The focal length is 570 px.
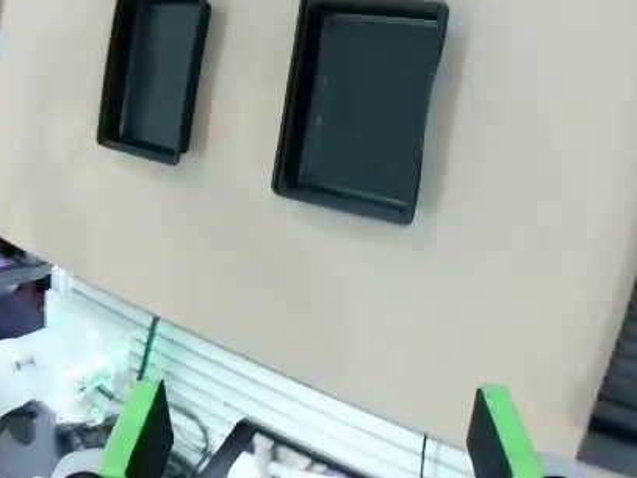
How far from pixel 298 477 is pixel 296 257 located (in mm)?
348

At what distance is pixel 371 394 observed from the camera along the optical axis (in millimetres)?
531

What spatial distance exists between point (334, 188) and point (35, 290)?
2.215 m

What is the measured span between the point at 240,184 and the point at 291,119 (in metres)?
0.104

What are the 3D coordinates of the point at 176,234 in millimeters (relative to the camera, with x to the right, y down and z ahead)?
(-163, -5, 627)

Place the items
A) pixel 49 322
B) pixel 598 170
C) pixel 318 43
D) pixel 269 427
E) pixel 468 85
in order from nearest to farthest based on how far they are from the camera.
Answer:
pixel 598 170 < pixel 468 85 < pixel 318 43 < pixel 269 427 < pixel 49 322

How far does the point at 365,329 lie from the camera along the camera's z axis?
1.724ft

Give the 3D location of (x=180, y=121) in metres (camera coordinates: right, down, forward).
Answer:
(-0.152, -0.130, 0.598)

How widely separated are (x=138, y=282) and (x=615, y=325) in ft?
1.752

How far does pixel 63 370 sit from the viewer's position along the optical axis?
0.848 m

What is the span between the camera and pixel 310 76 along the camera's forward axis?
0.505 m

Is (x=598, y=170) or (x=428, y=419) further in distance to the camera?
(x=428, y=419)

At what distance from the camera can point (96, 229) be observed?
0.698 m

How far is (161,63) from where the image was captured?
0.602 metres

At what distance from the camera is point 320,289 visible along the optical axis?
543mm

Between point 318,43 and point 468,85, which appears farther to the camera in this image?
point 318,43

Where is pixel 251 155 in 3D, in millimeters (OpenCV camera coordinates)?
(-68, -84, 561)

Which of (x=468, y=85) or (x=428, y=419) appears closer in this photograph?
(x=468, y=85)

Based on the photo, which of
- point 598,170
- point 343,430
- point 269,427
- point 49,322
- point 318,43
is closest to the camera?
point 598,170

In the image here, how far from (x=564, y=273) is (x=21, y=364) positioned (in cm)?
78.3

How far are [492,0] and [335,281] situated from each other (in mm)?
293

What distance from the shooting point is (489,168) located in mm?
448

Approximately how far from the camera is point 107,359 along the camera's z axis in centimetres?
91.4
